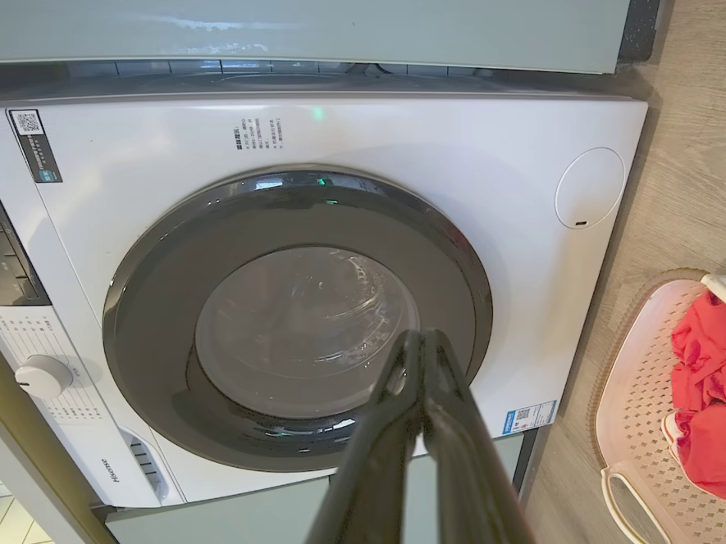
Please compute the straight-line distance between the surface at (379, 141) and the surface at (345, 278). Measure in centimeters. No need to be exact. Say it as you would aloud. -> Nineteen centimetres
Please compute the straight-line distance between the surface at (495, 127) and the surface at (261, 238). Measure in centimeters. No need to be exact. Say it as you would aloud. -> Thirty centimetres
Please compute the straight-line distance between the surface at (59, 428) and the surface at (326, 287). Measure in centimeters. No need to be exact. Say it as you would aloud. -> Forty centimetres
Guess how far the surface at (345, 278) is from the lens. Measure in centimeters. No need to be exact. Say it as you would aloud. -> Fifty-six centimetres
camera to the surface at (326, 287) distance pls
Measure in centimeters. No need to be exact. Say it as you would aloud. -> Fifty-six centimetres
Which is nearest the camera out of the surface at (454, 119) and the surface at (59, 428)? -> The surface at (454, 119)
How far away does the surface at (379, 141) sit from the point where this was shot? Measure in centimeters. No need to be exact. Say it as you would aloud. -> Forty-five centimetres
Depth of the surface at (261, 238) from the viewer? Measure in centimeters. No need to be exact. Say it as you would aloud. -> Forty-six centimetres
